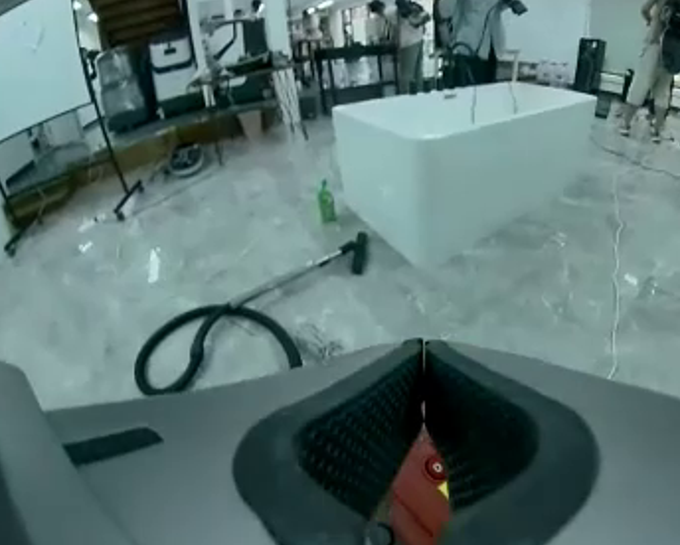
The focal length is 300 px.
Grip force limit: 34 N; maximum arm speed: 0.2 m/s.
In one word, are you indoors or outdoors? Indoors
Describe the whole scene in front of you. A white bathtub stands on a shiny grey floor, with a green bottle and a vacuum cleaner hose and floor head lying nearby. In the background there are several people, a whiteboard on a stand and assorted equipment. Part of a grey gripper fills the bottom of the view.
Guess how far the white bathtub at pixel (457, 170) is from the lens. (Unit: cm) 100.1 cm.
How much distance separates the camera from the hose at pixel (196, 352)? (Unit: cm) 111.2 cm.
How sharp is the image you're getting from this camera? Somewhat soft and blurry
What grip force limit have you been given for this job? My grip force limit is 34 N.
